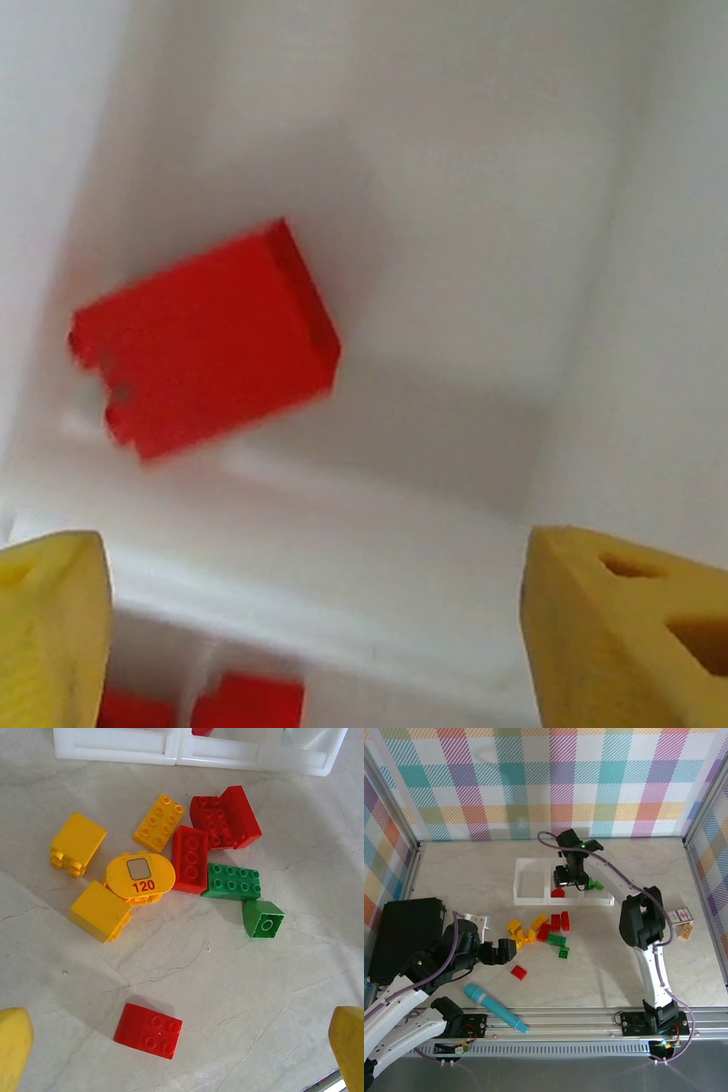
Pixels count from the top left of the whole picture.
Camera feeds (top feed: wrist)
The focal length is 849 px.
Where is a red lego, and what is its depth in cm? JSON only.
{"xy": [205, 339], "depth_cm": 15.0}
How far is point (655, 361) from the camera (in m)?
0.15
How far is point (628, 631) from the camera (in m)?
0.07
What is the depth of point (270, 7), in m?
0.17
